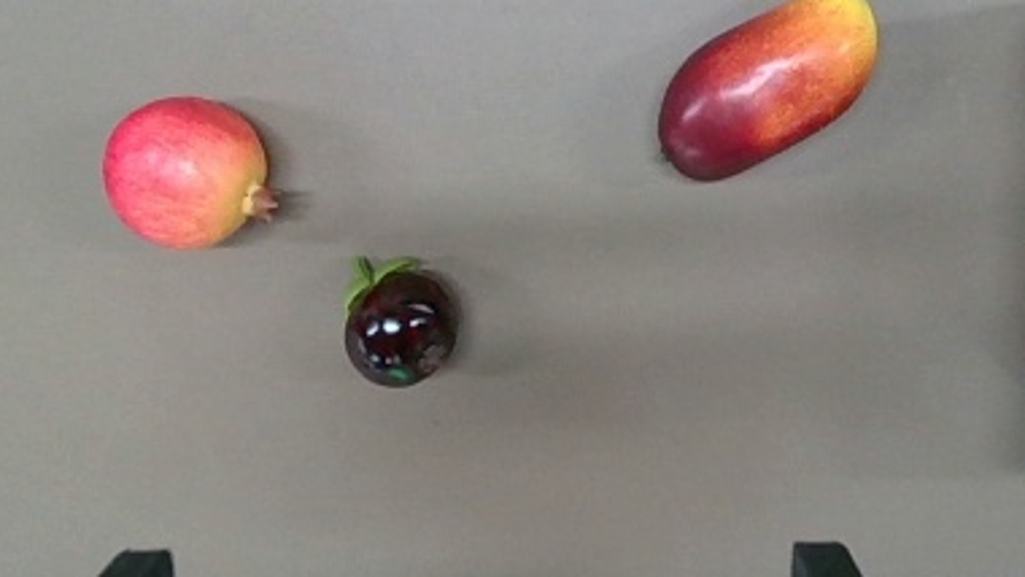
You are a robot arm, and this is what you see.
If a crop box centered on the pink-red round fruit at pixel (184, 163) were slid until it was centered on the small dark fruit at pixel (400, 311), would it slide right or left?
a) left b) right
b) right
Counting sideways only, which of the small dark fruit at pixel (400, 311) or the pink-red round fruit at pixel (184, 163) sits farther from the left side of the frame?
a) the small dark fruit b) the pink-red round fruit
a) the small dark fruit
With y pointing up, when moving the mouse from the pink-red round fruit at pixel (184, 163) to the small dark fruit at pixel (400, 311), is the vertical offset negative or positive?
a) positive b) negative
b) negative
